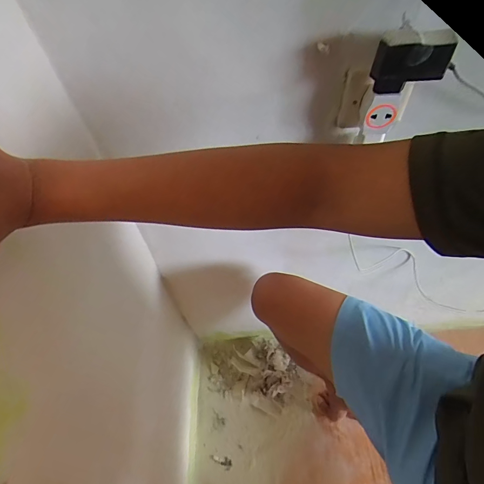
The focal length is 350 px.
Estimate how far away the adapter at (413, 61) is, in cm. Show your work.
Edge pixels: (372, 61), (450, 61)
True size ≈ 8.1 cm
Size in the image = 450 − 372 = 78 px
Distance = focal length × true size / size in the image = 350 × 8.1 / 78 = 36.3 cm
